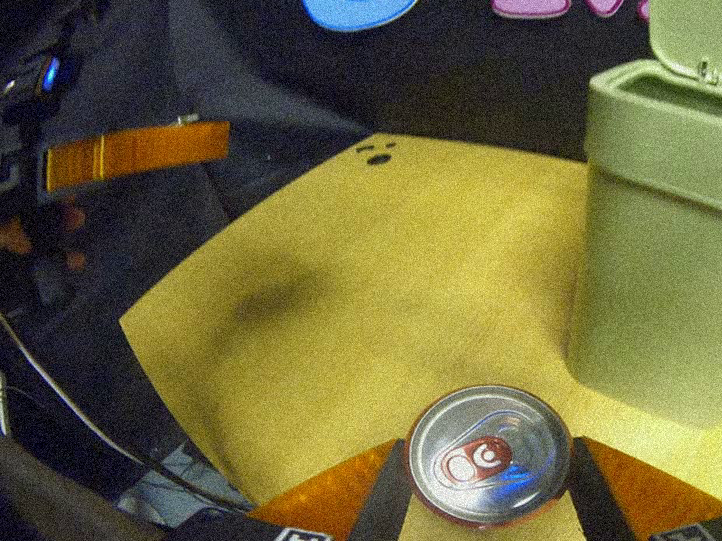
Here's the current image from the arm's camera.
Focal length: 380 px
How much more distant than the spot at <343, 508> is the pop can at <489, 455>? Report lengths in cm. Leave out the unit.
2.0

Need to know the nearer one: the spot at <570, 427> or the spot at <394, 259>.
spot at <570, 427>

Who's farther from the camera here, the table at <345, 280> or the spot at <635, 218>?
table at <345, 280>

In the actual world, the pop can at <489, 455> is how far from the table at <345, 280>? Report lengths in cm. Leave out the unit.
37.0

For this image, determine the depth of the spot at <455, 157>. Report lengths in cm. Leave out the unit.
67.4

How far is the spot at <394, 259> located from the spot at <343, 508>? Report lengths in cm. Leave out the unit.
40.0

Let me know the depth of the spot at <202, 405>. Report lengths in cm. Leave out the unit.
38.4

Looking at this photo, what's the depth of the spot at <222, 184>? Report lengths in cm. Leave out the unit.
101.2

